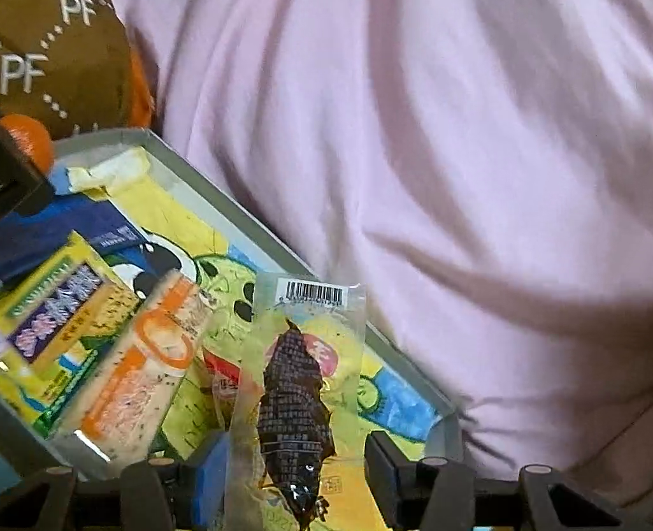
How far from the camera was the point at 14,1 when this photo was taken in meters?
0.228

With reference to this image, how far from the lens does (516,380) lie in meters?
0.377

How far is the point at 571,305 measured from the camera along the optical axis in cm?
37.0

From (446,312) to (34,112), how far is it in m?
0.344

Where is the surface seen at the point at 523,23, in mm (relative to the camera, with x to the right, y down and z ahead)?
(181, -226, 367)

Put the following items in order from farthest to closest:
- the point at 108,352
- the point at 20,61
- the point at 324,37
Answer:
the point at 324,37 > the point at 20,61 > the point at 108,352

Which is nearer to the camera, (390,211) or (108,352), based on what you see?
(108,352)

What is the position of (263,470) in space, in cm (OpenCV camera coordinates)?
(-1.8, 6.0, 13.0)

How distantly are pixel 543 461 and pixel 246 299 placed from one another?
0.290 m

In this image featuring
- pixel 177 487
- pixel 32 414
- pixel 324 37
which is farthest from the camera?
pixel 324 37

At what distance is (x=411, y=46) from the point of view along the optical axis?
1.235 feet

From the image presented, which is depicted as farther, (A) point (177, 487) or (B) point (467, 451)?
(B) point (467, 451)

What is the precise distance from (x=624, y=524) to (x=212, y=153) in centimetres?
38.8

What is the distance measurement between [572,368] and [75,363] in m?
0.397

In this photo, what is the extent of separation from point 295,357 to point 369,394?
20.8 cm

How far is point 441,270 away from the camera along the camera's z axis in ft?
1.236

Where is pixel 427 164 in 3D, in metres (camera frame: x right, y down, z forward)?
(0.082, -0.083, 0.375)

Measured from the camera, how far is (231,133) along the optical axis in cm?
38.6

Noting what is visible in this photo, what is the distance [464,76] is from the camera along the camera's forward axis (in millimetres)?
380

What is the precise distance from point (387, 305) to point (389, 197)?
87 mm

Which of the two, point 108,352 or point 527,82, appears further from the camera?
point 527,82

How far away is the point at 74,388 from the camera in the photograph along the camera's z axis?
181 millimetres

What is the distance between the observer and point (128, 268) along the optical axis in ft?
0.910
